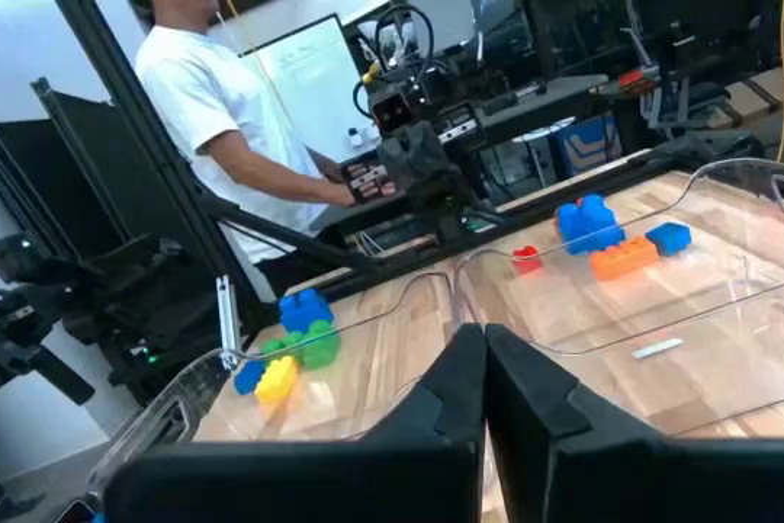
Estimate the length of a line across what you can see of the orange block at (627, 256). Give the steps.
Physical span ≈ 7.0 cm
Edge pixels: (593, 269), (655, 246)
Span in pixels = √((655 − 593)² + (269 − 246)²) = 66 px
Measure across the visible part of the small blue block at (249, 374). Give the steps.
Physical span ≈ 4.7 cm
Edge pixels: (240, 392), (257, 360)
Span in pixels = √((257 − 240)² + (392 − 360)²) = 36 px
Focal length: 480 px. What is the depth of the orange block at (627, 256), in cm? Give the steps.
Distance = focal length × physical span ÷ span in pixels = 480 × 7.0 ÷ 66 = 50.9 cm
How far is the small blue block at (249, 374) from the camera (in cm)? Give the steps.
Distance = focal length × physical span ÷ span in pixels = 480 × 4.7 ÷ 36 = 62.7 cm
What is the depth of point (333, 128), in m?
3.522
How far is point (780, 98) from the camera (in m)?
3.098
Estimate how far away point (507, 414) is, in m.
0.081
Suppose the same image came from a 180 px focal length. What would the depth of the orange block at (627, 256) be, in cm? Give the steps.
Distance = focal length × physical span ÷ span in pixels = 180 × 7.0 ÷ 66 = 19.1 cm
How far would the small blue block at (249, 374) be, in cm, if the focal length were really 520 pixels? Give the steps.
Distance = focal length × physical span ÷ span in pixels = 520 × 4.7 ÷ 36 = 67.9 cm
